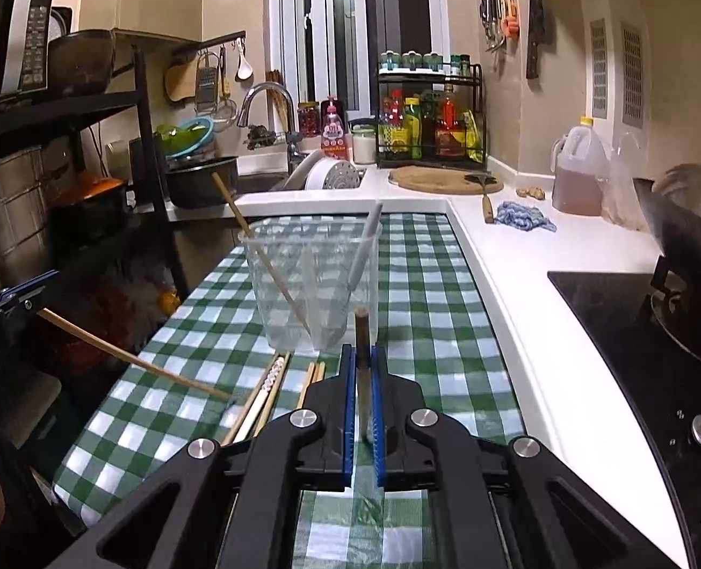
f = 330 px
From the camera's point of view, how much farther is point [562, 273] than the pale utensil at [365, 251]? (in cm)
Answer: 8.4
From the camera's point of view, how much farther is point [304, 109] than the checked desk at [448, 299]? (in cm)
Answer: 74.1
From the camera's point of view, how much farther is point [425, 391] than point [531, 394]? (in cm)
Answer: 7.9
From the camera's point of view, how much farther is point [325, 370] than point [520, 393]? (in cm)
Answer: 9.3
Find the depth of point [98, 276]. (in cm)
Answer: 66.6
